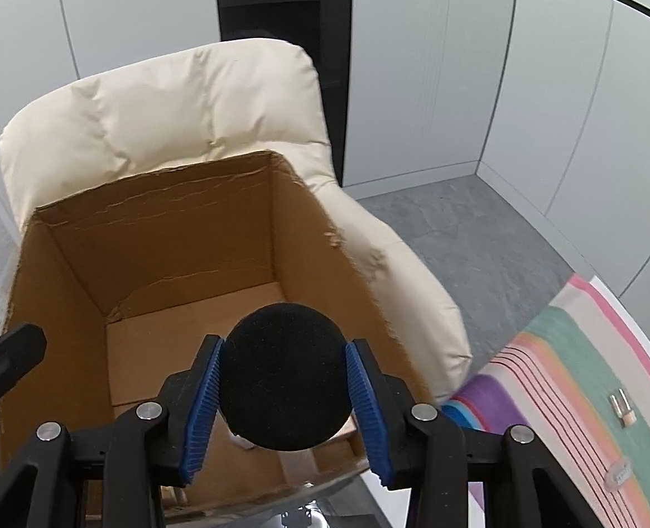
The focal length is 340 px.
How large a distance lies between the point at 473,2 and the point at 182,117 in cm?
110.5

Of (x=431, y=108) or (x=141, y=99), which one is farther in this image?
(x=431, y=108)

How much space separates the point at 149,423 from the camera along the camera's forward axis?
0.063 meters

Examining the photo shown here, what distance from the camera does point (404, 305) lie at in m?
0.380

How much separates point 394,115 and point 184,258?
37.91 inches

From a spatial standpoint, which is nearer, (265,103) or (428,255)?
(265,103)

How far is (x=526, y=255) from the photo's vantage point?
3.843ft

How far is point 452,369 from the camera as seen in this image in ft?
1.125

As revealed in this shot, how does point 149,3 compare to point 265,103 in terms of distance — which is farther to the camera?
point 149,3

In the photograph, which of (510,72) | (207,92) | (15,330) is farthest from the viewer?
(510,72)

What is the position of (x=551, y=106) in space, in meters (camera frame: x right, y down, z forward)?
(0.887, -0.581, 0.997)

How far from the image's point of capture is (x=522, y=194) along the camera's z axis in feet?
4.263

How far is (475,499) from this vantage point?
0.272 metres

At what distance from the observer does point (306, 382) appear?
0.108m

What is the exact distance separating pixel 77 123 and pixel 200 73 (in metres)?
0.199

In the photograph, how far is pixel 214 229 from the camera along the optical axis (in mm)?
390

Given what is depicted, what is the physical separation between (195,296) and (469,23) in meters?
1.238

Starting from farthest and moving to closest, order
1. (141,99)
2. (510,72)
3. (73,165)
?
(510,72)
(141,99)
(73,165)

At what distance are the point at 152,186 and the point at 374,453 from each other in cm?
33.1

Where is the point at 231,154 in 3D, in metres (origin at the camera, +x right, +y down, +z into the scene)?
(-0.145, -0.173, 0.508)

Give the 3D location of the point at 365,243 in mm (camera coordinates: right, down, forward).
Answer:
(50, -25, 419)

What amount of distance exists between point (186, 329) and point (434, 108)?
3.773 ft

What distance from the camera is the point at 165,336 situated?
0.416 m
